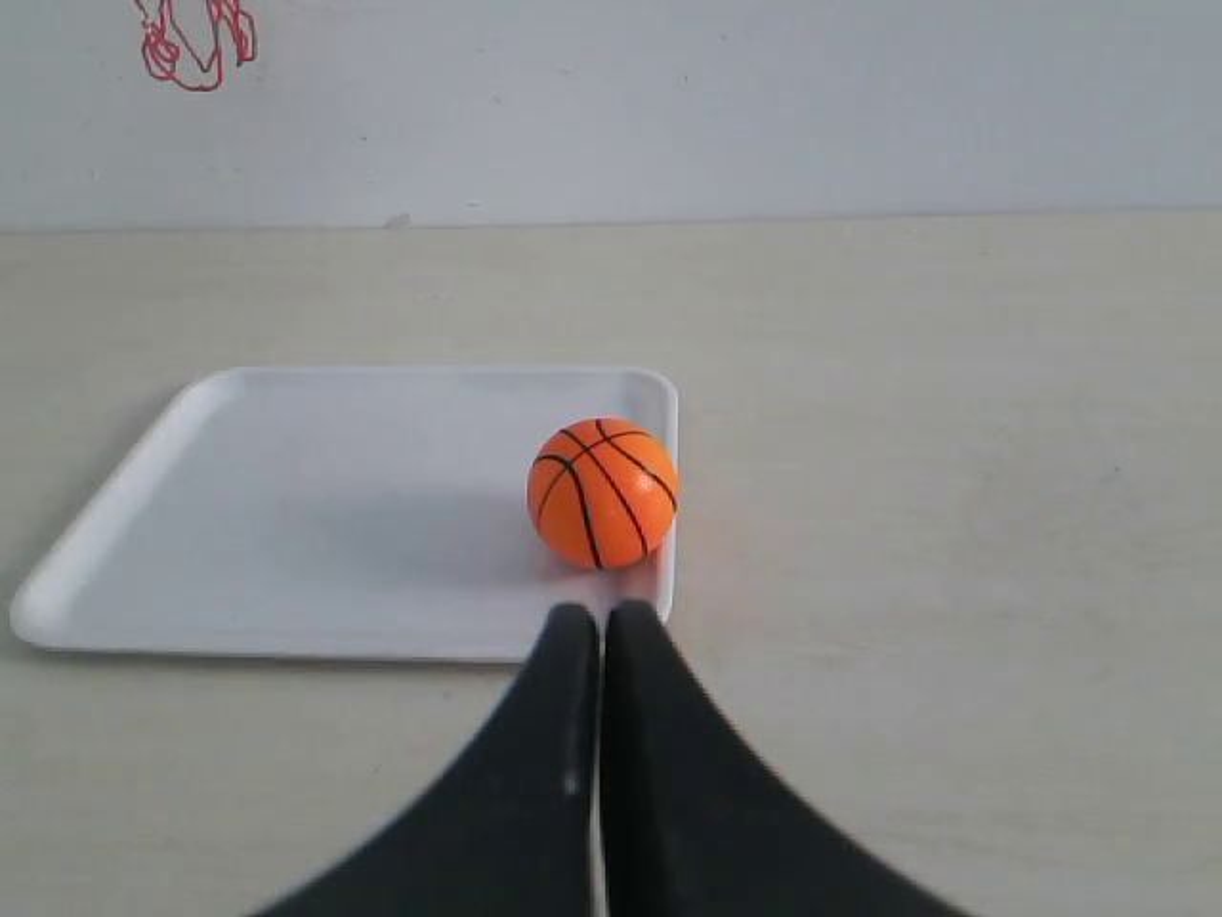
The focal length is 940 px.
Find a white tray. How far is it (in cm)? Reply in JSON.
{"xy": [289, 499], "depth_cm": 43.8}
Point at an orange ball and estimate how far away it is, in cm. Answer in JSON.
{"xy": [602, 495], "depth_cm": 34.9}
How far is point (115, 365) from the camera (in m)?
0.56
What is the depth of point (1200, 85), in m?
0.59
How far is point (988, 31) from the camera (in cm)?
57.8
